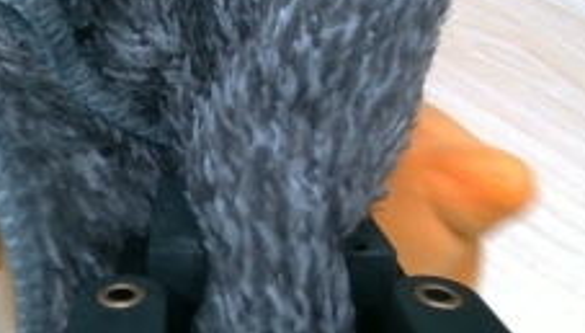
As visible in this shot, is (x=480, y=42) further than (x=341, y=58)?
Yes

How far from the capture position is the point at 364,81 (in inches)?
3.16

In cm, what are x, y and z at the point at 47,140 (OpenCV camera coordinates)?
(-4.0, -0.4, 8.6)

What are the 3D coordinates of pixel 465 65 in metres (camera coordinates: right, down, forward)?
(0.084, -0.050, 0.298)

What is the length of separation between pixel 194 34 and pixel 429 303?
5.2cm

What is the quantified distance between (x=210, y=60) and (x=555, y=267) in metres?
0.217

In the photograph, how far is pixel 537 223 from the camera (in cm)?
26.4

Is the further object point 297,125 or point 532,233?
point 532,233

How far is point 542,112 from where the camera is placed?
0.958ft

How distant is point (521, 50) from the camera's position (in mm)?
308

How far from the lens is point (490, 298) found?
0.802 ft

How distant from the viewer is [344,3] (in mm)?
78

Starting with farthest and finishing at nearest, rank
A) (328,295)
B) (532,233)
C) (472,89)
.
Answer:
(472,89), (532,233), (328,295)

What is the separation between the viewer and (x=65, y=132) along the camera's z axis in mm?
87

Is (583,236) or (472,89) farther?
(472,89)

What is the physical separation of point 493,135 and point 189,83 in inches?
8.69

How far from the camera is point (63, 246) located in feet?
0.284

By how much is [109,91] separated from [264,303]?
4.3 centimetres

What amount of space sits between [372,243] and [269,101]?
0.98 inches

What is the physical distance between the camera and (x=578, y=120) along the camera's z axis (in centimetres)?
29.3

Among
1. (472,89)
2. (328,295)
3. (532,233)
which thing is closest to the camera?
(328,295)

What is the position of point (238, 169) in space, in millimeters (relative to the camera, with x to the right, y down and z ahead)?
(-8, 0, 76)

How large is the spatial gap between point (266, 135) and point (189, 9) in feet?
0.090
